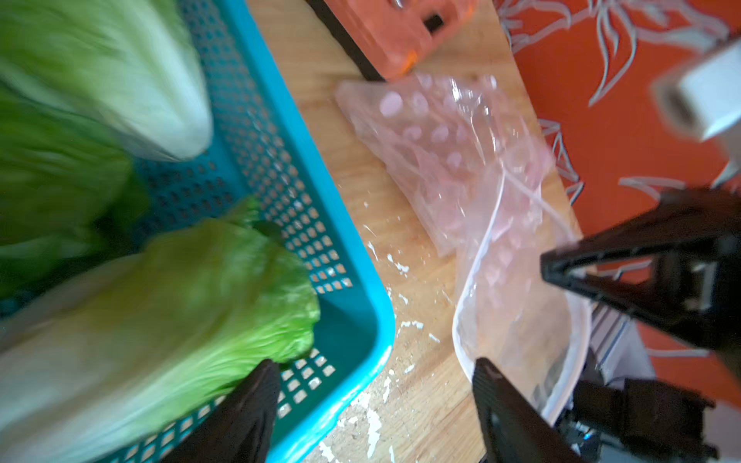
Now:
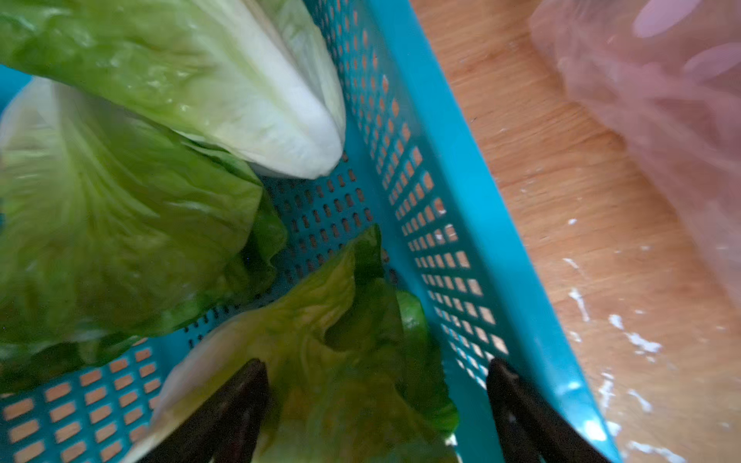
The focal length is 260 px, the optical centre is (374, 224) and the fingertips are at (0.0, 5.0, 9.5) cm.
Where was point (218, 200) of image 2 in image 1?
[82, 156]
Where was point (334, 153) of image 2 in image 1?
[202, 141]
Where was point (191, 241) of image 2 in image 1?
[55, 182]
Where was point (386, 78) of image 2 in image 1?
[257, 93]
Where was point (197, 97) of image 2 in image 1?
[98, 68]
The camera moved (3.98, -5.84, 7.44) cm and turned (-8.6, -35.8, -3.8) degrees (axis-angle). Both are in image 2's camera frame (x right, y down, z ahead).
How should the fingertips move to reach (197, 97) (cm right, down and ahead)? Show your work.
Match in image 1: (98, 68)
Lens distortion: small
Without the rotation = (98, 68) rotated by (8.6, 35.8, 3.8) degrees = (322, 61)
Disparity in x = 322 - 197 = 125 px
Pixels from centre = 322 - 374 = -52 px
Depth = (focal length * move right - pixels from centre * move ahead) / disparity = (260 * 3.98 - (-52) * 7.44) / 125 = (1034.8 - (-386.88)) / 125 = 1421.68 / 125 = 11.4 cm
Right of the camera ~ -7.8 cm
Down from the camera ~ -5.2 cm
From the fingertips = (right, down, depth) - fingertips = (-7.8, -5.2, 11.4) - (0.0, 5.0, 9.5) = (-7.8, -10.2, 1.9) cm
If I closed now, would that point be between the fingertips? no
